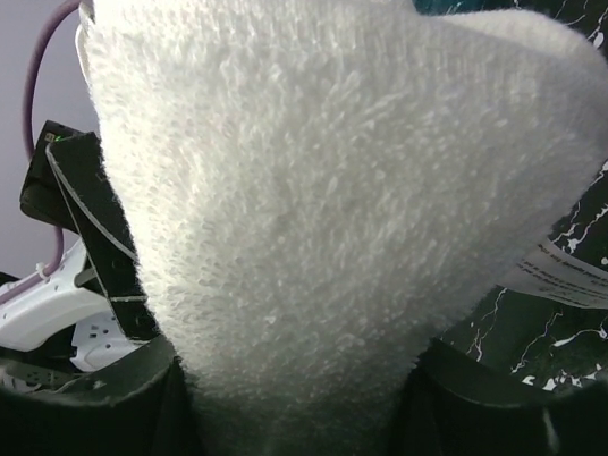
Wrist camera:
How distant is the surface at (143, 389) from the surface at (155, 149)? 0.037 m
How distant is the surface at (395, 258) from the surface at (526, 322)? 0.382 m
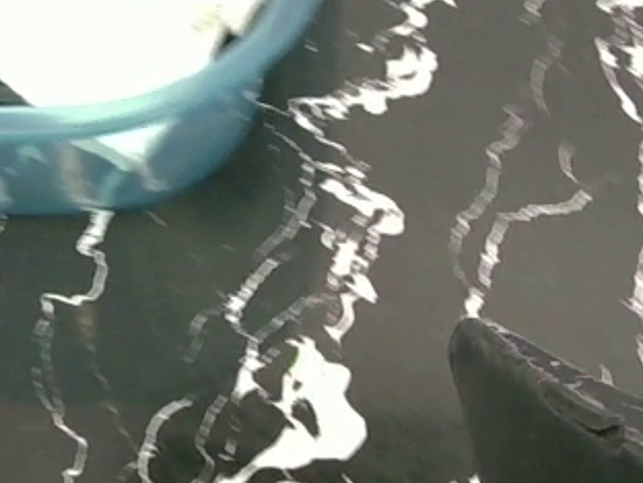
How distant is the surface at (196, 15) from the surface at (419, 364)? 0.138 m
How distant is the surface at (139, 124) from the surface at (143, 151)? 0.037 m
